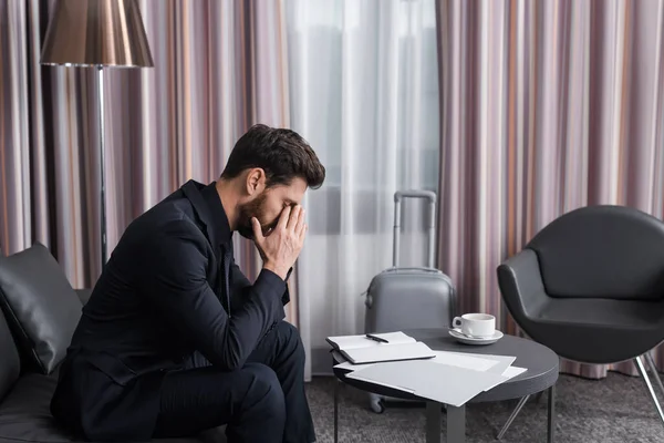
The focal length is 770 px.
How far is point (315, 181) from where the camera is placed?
1.91 metres

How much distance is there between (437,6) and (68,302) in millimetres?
1941

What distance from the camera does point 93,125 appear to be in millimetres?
3131

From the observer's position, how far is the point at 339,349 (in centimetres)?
205

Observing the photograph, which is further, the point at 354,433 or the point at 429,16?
the point at 429,16

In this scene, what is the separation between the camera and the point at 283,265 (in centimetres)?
188

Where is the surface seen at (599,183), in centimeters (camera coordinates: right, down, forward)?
(116, -17, 336)

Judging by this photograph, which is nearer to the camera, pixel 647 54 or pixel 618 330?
pixel 618 330

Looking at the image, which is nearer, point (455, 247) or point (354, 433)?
point (354, 433)

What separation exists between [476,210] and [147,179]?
4.59 ft

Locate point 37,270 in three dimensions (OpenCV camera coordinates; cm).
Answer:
(-89, 15, 233)

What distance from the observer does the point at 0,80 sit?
297 centimetres

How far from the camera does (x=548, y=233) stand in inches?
127

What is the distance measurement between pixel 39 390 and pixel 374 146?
184 cm

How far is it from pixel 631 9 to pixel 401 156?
116cm

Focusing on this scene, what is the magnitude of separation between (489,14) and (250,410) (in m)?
2.20

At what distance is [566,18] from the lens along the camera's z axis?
10.9ft

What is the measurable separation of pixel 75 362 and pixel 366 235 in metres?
1.89

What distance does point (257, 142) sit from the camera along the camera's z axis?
1866 millimetres

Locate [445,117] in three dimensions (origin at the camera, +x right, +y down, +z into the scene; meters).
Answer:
(0.48, -0.44, 3.31)

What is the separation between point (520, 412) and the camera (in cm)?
294
